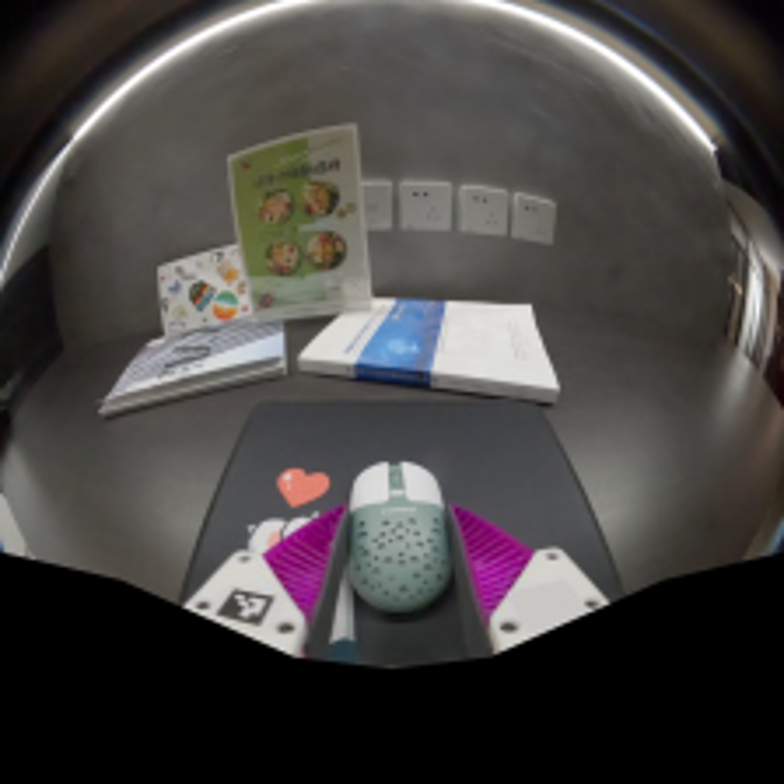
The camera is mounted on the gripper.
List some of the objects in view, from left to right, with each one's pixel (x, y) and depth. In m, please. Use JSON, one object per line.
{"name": "white patterned card", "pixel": [211, 288], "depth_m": 0.460}
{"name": "stacked notebook", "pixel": [211, 358], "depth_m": 0.371}
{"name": "white wall socket", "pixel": [376, 194], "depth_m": 0.419}
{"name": "white wall socket", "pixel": [421, 204], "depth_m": 0.431}
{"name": "white blue book", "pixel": [435, 344], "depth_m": 0.356}
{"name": "white wall socket", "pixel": [481, 211], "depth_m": 0.434}
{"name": "black mouse pad", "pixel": [505, 463], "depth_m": 0.229}
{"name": "white wall socket", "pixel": [533, 218], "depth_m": 0.433}

